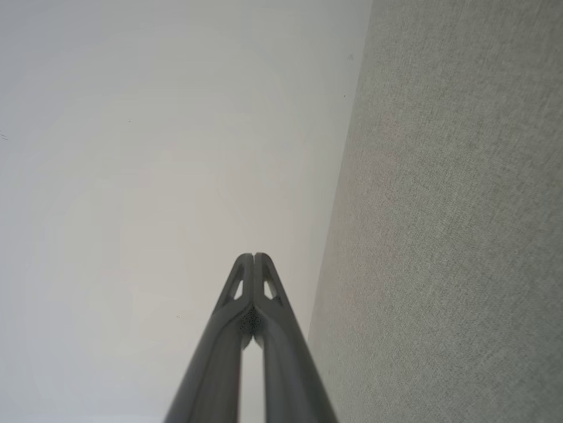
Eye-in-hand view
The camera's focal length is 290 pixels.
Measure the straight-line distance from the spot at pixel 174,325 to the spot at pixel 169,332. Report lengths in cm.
2.7 centimeters
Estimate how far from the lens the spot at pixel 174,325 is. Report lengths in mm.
654 millimeters
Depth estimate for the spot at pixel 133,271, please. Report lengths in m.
0.635 meters
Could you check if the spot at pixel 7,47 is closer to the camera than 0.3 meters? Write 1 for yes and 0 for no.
0
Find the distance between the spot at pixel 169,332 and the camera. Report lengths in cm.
66.1 centimeters
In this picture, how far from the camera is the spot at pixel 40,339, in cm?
64.9 centimeters
